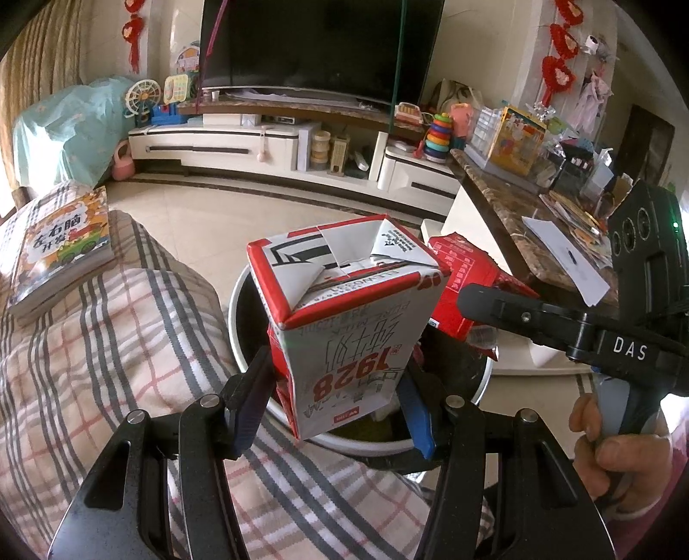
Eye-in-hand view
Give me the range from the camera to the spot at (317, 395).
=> I'd estimate 7.6 centimetres.
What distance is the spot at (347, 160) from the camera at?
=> 132.3 centimetres, roughly.
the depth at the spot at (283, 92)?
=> That's 109.4 centimetres.
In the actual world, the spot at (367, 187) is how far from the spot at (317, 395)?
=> 126.2 centimetres or so.
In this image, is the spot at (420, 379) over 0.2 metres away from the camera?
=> no
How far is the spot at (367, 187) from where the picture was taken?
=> Approximately 122.3 centimetres.
